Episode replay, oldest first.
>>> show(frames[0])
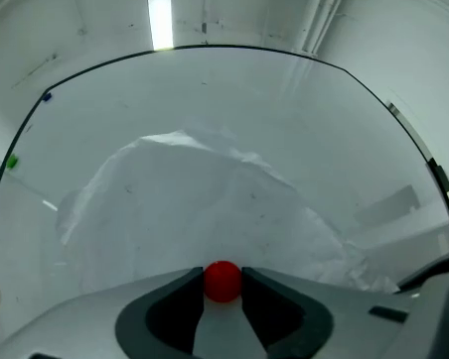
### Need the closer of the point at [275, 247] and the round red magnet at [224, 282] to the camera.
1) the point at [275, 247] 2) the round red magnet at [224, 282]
2

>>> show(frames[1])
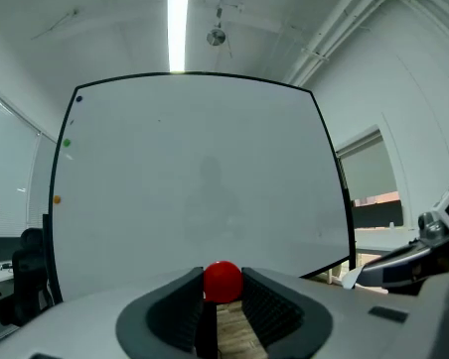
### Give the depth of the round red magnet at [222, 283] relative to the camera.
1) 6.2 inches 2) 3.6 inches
2

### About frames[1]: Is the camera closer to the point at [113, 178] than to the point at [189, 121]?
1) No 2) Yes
2

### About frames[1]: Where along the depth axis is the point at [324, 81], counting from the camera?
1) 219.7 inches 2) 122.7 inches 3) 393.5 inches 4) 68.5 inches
4

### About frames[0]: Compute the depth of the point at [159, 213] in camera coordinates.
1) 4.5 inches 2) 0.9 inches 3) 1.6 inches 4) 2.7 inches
1

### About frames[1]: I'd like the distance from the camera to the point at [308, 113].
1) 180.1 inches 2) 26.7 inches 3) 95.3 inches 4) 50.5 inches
2

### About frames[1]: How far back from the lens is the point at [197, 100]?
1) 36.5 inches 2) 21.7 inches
2

